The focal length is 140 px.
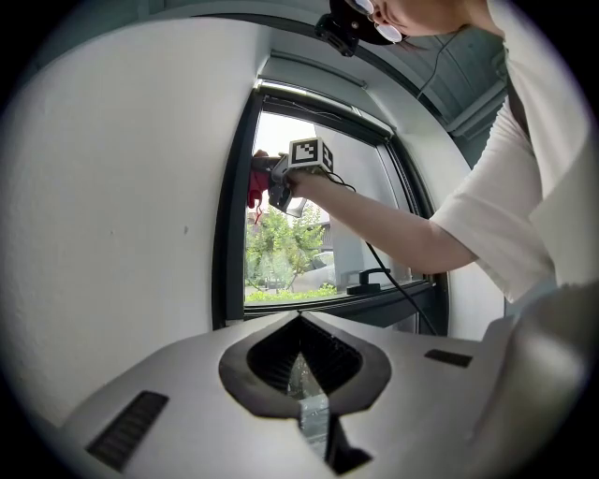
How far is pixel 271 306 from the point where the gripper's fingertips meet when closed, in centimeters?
19.4

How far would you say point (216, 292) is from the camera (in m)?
0.199

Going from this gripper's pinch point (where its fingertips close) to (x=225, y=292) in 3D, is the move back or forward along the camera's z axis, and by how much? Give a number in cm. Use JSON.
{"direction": "forward", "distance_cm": 10.8}

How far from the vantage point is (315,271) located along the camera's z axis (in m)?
0.391

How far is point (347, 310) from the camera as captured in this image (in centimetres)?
28.7

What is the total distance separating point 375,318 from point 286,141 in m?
0.656

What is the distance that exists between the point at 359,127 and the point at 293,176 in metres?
0.586

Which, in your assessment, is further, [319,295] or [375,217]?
[319,295]

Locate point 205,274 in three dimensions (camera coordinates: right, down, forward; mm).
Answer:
(-126, 48, 169)

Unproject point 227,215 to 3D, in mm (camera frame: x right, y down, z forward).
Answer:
(-136, -46, 255)

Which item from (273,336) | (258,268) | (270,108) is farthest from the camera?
(270,108)

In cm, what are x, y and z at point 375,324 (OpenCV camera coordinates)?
(20.0, 21.9, 30.6)

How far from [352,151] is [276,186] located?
540mm

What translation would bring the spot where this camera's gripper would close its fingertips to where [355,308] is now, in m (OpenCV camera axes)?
(0.122, 0.105, 0.183)

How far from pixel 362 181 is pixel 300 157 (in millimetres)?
432

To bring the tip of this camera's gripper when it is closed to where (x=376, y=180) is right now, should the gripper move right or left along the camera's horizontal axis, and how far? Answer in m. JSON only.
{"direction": "right", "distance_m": 0.373}

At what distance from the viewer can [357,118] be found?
522 millimetres

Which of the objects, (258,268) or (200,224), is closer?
(200,224)

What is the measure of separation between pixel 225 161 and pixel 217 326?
0.295 metres

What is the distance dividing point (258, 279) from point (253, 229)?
5.06 inches

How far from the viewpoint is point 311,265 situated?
0.393 metres

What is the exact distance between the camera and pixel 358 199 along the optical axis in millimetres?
236

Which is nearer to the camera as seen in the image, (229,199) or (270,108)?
(229,199)

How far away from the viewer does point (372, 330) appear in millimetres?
64

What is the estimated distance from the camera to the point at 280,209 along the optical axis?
0.305 m

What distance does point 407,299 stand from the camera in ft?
1.175

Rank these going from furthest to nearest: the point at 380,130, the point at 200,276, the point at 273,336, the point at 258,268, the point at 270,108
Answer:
1. the point at 380,130
2. the point at 270,108
3. the point at 258,268
4. the point at 200,276
5. the point at 273,336
